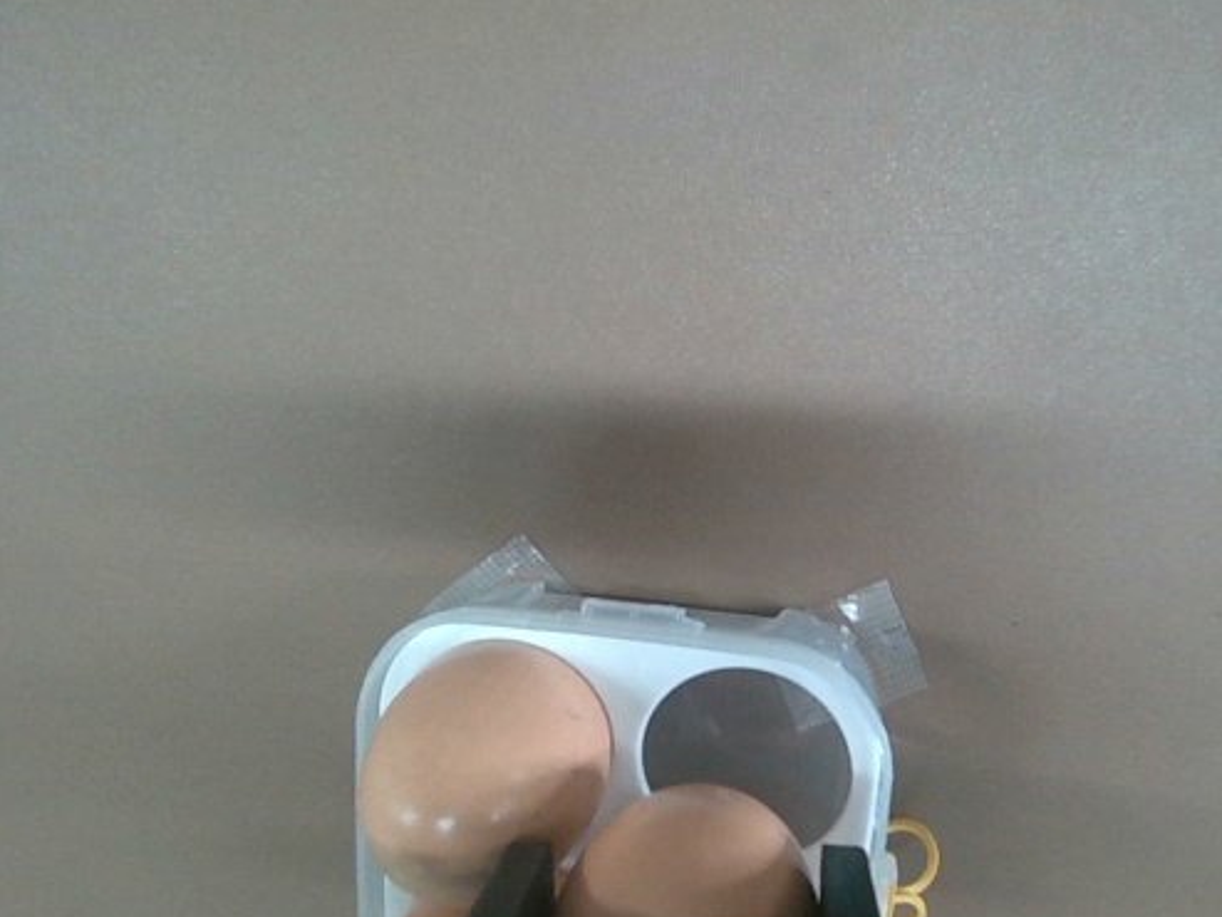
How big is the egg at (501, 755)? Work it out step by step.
Real span ~ 4.4 cm
Endpoints: (361, 822), (603, 708)
Span in the image = sqrt((603 - 361)**2 + (822 - 708)**2) = 268 px
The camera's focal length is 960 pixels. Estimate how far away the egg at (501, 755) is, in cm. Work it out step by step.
Distance = focal length * real span / span in the image = 960 * 4.4 / 268 = 15.8 cm
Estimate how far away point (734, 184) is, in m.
0.191
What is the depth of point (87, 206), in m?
0.206
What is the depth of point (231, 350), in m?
0.209
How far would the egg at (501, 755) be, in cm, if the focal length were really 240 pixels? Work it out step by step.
Distance = focal length * real span / span in the image = 240 * 4.4 / 268 = 3.9 cm
